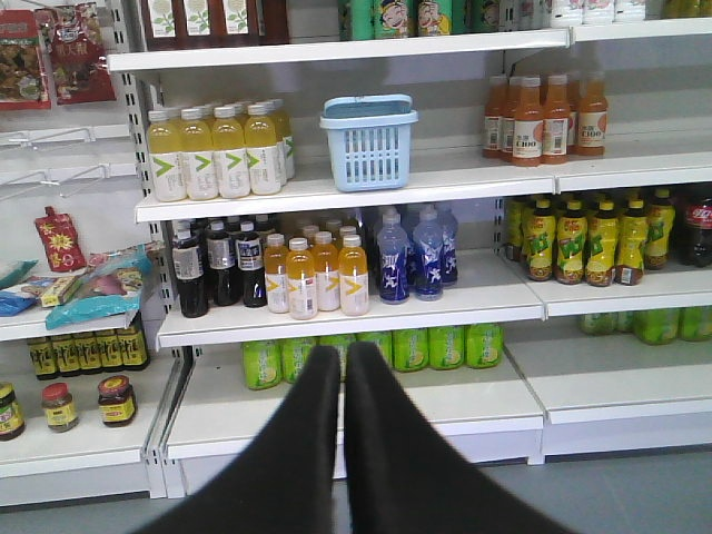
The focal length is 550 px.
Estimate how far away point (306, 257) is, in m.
1.226
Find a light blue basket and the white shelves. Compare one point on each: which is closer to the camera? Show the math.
Light blue basket: pixel (369, 155), depth ~ 111.8 cm
White shelves: pixel (468, 404), depth ~ 135.5 cm
Depths: 111.8 < 135.5
Answer: light blue basket
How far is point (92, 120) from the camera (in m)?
1.400
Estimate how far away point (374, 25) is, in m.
1.100
